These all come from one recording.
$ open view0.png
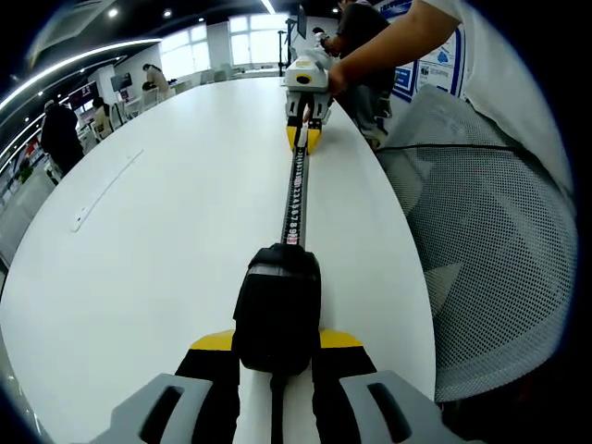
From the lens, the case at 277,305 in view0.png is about 9.4 centimeters away.
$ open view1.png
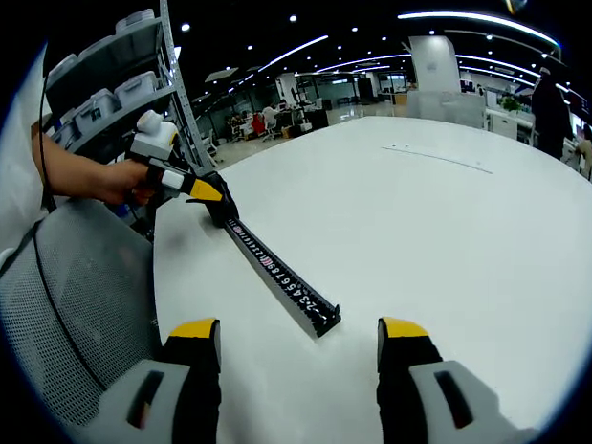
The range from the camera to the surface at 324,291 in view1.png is 17.9 centimeters.
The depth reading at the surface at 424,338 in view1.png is 7.1 centimeters.
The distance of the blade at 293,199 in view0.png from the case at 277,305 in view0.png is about 17.7 centimeters.
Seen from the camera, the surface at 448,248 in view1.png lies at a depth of 17.3 centimeters.
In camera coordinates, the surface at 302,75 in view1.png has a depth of 521.8 centimeters.
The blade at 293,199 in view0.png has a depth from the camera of 25.1 centimeters.
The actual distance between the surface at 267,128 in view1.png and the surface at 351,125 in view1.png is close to 475.4 centimeters.
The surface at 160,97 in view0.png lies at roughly 258.8 centimeters from the camera.
